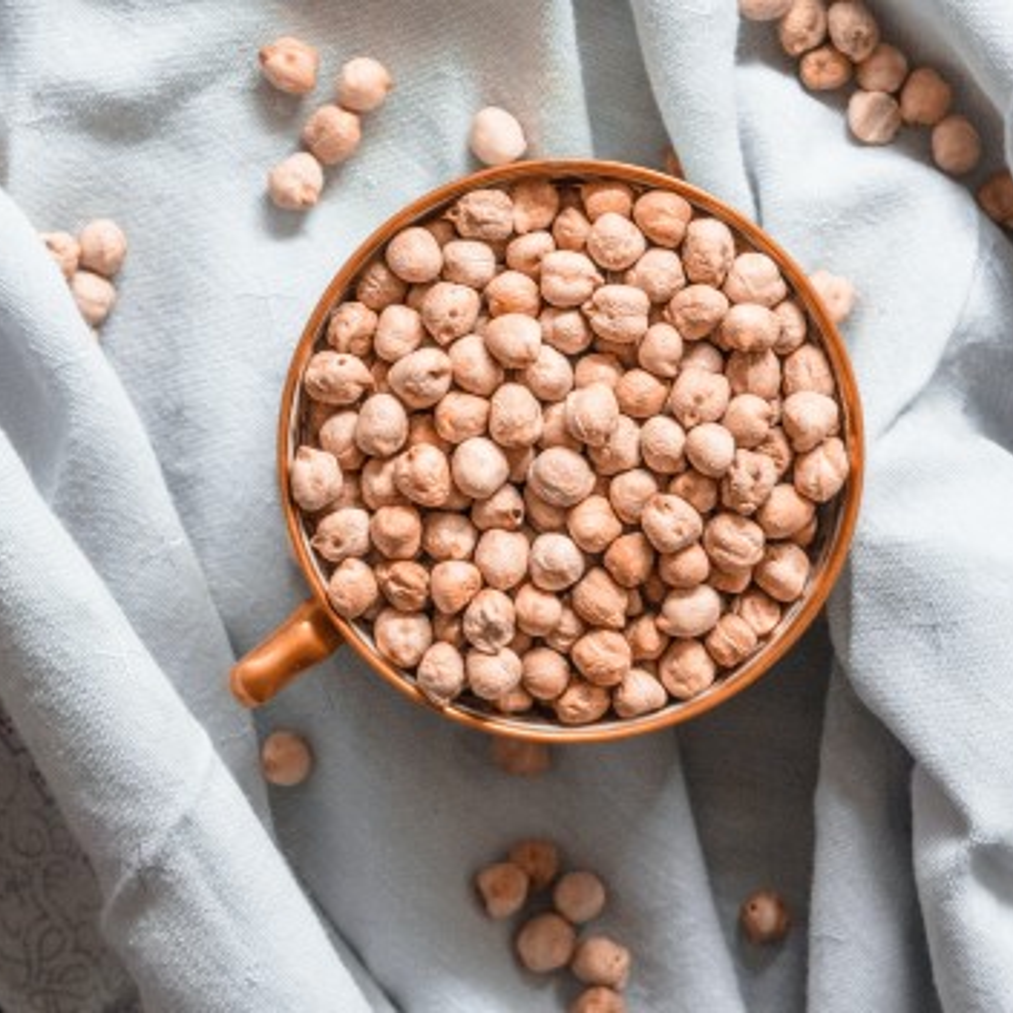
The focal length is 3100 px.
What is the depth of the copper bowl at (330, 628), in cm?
45.8
